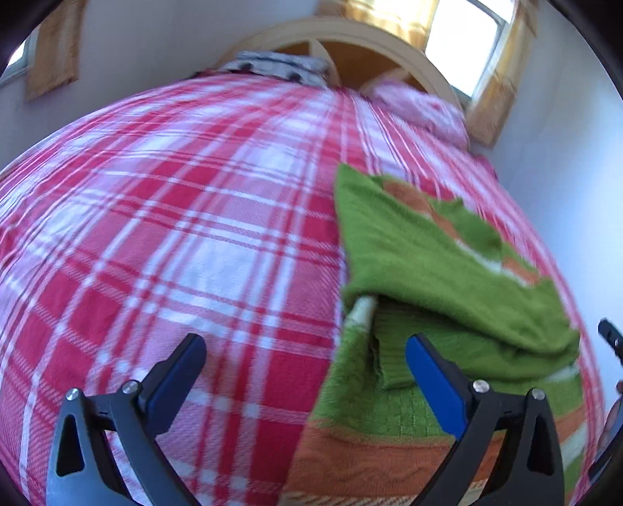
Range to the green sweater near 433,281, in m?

Roughly 0.154 meters from the viewpoint.

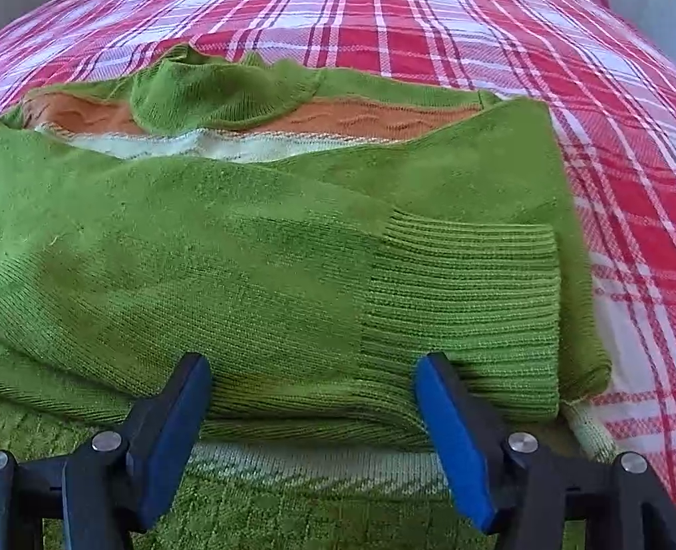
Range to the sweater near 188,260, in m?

Roughly 0.134 meters from the viewpoint.

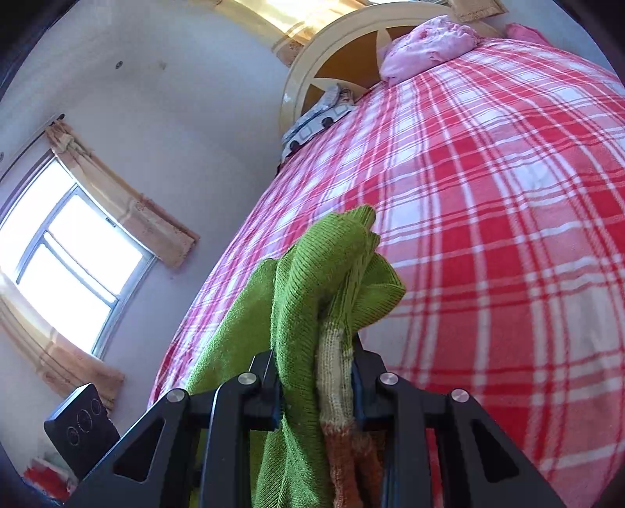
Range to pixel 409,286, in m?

Roughly 0.204 meters from the viewpoint.

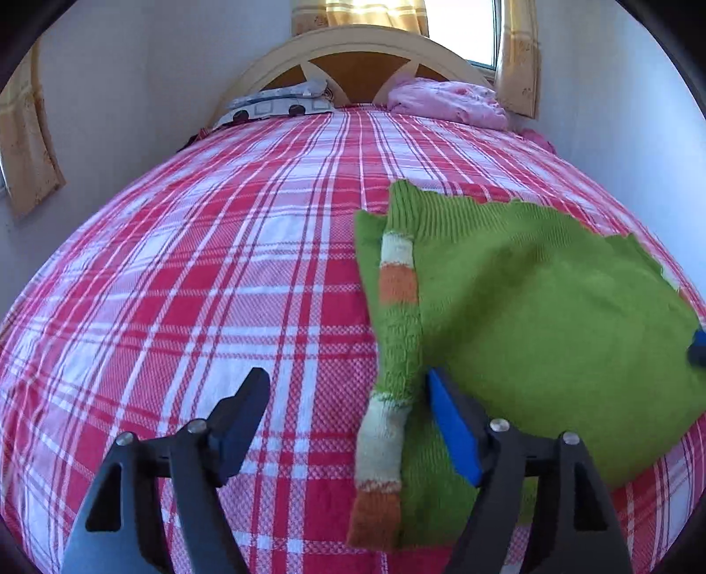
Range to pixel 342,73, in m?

Roughly 1.107 meters from the viewpoint.

